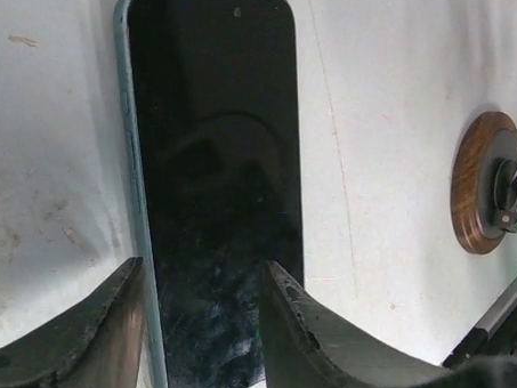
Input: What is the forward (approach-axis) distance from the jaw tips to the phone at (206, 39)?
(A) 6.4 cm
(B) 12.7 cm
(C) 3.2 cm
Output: A
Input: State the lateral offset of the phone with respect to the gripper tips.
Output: Right: 0.2 cm
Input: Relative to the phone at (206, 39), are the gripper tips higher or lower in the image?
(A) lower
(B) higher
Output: A
